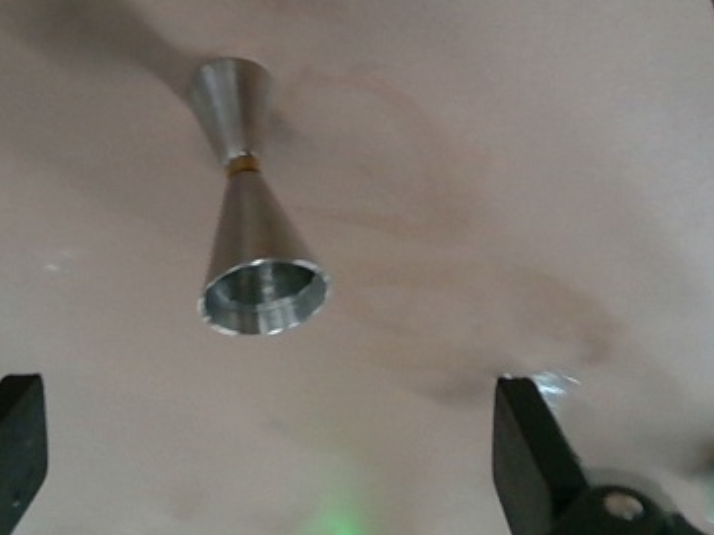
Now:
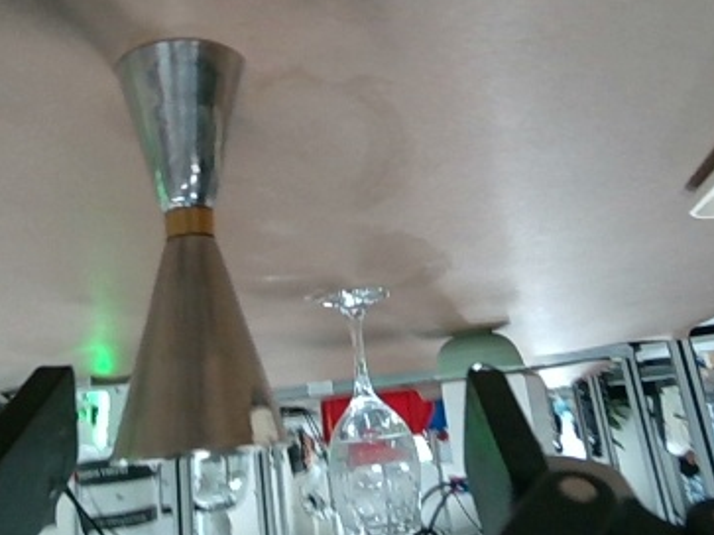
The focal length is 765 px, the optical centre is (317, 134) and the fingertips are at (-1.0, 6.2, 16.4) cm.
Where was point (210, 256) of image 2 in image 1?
[258, 184]
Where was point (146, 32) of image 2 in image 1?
[193, 61]
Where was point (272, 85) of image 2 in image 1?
[298, 91]
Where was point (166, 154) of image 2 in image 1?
[221, 131]
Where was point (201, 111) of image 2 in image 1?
[241, 99]
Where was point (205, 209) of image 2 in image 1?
[251, 157]
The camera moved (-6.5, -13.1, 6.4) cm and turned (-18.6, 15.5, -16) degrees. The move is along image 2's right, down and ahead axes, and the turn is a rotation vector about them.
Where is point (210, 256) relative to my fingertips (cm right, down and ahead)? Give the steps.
Match in image 1: (258, 184)
Lens distortion: small
Without the rotation = (258, 184) rotated by (18.6, -15.5, 16) degrees = (59, -124)
Parallax in y = -124 - 256 = -380 px
Pixels from centre = -124 - 134 = -258 px
Depth = (focal length * move down - pixels from centre * move ahead) / parallax = (765 * (-13.1) - (-258) * 6.4) / (-380) = (-10021.5 - (-1651.2)) / (-380) = -8370.3 / (-380) = 22.0 cm
Right of the camera = (x - centre x) * depth / focal length = (210 - 317) * 22.0 / 765 = -3.1 cm
Down from the camera = (y - centre y) * depth / focal length = (256 - 134) * 22.0 / 765 = 3.5 cm
Offset = (right, down, depth) - fingertips = (-3.1, 3.5, 22.0) - (-1.0, 6.2, 16.4) = (-2.1, -2.7, 5.6) cm
Between the fingers? no
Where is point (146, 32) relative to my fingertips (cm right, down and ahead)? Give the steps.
Match in image 1: (193, 61)
Lens distortion: small
Without the rotation = (193, 61) rotated by (18.6, -15.5, 16) degrees = (11, -296)
Parallax in y = -296 - 32 = -328 px
Pixels from centre = -296 - 134 = -430 px
Depth = (focal length * move down - pixels from centre * move ahead) / parallax = (765 * (-13.1) - (-430) * 6.4) / (-328) = (-10021.5 - (-2752)) / (-328) = -7269.5 / (-328) = 22.2 cm
Right of the camera = (x - centre x) * depth / focal length = (146 - 317) * 22.2 / 765 = -5.0 cm
Down from the camera = (y - centre y) * depth / focal length = (32 - 134) * 22.2 / 765 = -3.0 cm
Offset = (right, down, depth) - fingertips = (-5.0, -3.0, 22.2) - (-1.0, 6.2, 16.4) = (-4.0, -9.2, 5.8) cm
Between the fingers? no
